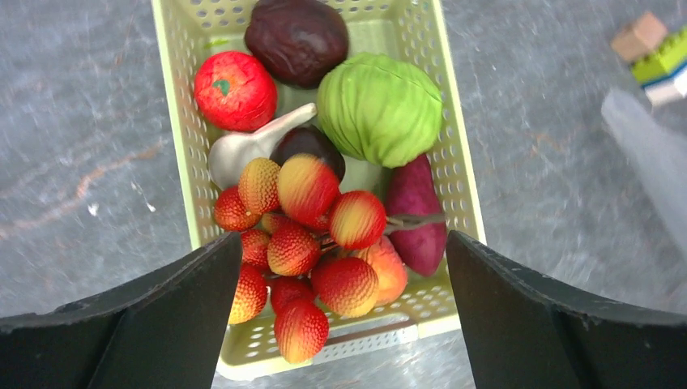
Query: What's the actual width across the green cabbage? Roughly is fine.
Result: 0.10 m
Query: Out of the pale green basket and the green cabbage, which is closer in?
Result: the green cabbage
